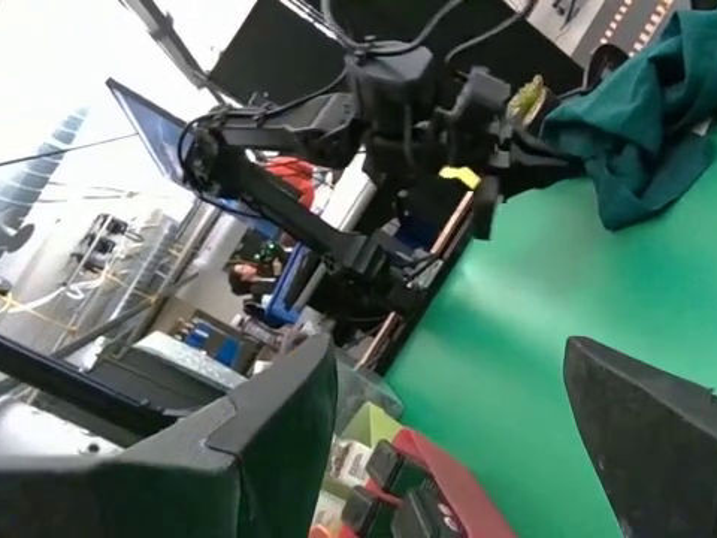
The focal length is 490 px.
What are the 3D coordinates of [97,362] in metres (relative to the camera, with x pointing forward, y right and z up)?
(4.691, -2.381, -0.861)

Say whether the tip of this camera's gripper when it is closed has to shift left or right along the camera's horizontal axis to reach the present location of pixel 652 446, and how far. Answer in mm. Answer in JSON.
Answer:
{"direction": "right", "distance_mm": 24}

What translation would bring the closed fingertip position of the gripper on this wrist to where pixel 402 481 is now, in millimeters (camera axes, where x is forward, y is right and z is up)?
(262, 13, -145)

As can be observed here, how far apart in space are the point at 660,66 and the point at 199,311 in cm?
501.6

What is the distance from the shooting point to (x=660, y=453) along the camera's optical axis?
2.70 inches

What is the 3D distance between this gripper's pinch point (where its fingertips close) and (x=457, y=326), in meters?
0.53

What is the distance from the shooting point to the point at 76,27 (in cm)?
341.6

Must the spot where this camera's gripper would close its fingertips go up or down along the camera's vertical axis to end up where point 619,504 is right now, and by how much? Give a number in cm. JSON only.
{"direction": "down", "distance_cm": 2.2}

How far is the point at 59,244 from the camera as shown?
4366mm

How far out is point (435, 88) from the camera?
0.44m

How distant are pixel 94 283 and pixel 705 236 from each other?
4.99 m

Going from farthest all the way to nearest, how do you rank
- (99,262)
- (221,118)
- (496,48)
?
(99,262), (496,48), (221,118)

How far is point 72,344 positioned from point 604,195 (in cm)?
509.6

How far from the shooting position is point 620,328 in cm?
34.9

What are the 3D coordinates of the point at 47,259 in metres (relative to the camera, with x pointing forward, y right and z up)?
(4.326, -2.599, 0.081)

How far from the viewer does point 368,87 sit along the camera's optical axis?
43.7cm

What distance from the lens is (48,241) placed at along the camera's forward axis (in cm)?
428.0

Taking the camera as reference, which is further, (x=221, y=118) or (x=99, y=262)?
(x=99, y=262)

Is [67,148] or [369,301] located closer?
[369,301]

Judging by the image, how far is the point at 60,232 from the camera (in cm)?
433.4

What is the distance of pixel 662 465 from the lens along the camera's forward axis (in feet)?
0.22

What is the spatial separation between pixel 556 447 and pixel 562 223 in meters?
0.27

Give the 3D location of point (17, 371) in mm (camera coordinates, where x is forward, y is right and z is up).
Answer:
(722, -474, -143)

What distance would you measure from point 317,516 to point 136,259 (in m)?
4.65

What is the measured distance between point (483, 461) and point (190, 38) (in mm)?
3738

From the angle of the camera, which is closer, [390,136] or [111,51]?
[390,136]

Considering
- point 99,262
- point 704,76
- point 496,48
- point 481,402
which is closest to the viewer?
point 704,76
